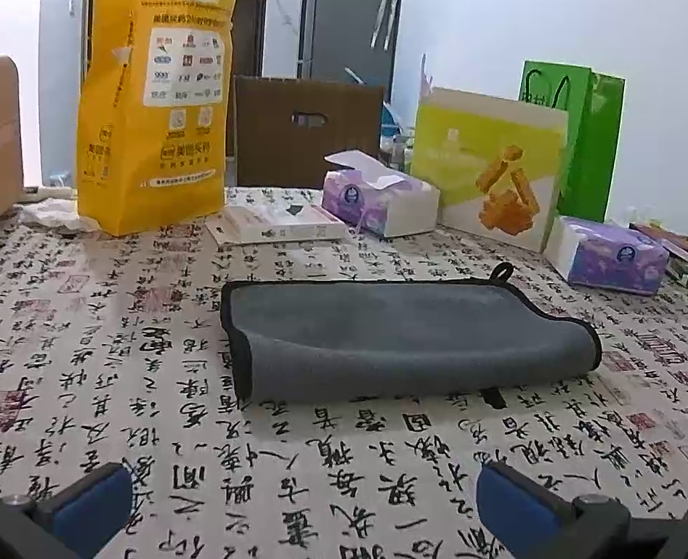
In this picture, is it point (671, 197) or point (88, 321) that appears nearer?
point (88, 321)

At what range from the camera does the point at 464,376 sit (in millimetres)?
378

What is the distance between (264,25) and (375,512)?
4.94m

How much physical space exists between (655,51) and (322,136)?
0.87 m

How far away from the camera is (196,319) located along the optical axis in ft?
1.47

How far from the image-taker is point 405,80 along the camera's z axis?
2.98 meters

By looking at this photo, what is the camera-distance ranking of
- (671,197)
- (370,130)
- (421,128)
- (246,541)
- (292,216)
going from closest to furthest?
(246,541)
(292,216)
(421,128)
(671,197)
(370,130)

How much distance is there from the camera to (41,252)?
1.822ft

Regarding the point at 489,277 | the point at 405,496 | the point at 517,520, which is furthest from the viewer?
the point at 489,277

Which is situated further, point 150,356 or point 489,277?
point 489,277

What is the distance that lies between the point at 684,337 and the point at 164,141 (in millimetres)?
635

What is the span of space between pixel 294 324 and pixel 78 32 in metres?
3.52

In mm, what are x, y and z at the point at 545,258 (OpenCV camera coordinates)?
(274, -33, 706)

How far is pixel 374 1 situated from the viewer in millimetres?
3018

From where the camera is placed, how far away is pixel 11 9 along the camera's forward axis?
2.21 metres

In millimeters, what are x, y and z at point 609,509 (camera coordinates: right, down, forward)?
(50, 41, 86)

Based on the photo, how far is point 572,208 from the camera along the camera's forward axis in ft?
2.50

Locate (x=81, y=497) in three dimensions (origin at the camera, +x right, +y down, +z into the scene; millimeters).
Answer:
(-58, 48, 104)

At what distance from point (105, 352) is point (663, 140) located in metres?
1.16

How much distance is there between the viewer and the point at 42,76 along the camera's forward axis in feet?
8.20

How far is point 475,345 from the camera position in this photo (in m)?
0.41

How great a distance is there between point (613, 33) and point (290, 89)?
2.801 ft

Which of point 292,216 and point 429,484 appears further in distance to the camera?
point 292,216
